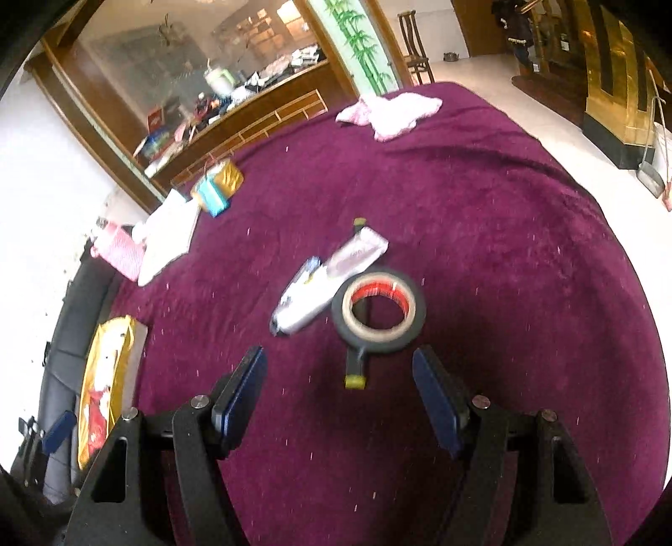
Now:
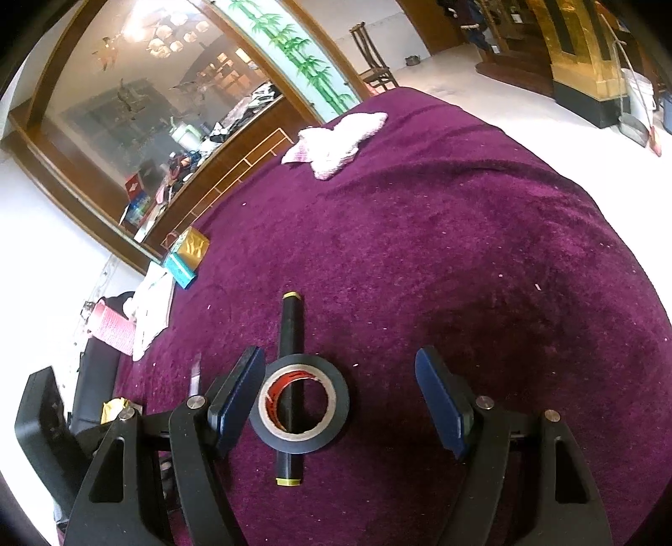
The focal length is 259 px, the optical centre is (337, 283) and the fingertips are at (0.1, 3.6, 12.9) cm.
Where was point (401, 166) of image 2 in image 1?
[460, 146]
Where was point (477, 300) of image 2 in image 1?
[517, 248]
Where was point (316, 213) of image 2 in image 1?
[375, 165]
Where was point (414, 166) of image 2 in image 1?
[471, 149]
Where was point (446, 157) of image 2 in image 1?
[498, 149]
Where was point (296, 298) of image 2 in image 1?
[362, 226]
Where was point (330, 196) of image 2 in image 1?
[390, 155]
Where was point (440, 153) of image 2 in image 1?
[493, 144]
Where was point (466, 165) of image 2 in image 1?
[514, 159]
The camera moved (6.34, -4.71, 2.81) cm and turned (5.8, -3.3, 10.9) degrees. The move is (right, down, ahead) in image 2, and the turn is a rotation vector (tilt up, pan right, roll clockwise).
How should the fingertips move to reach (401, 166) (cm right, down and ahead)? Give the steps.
In image 1: (460, 146)
Lens distortion: too large to triangulate
Depth by eye ~ 21.8 cm
Right of the camera ~ 6.0 cm
Down from the camera ~ -10.9 cm
From the fingertips = (right, down, depth) - fingertips = (6.0, -10.9, 21.8) - (0.1, 3.6, 12.9) = (5.9, -14.5, 8.9) cm
Would the fingertips close on that exact spot? no
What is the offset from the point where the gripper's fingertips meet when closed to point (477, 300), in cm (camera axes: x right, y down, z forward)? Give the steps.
In image 1: (517, 248)
Lens distortion: too large to triangulate
Depth by eye ~ 13.0 cm
Right of the camera ~ 7.9 cm
Down from the camera ~ 0.9 cm
From the fingertips = (right, down, depth) - fingertips = (7.9, 0.9, 13.0) - (0.1, 3.6, 12.9) = (7.8, -2.7, 0.1) cm
Would the fingertips close on that exact spot? no
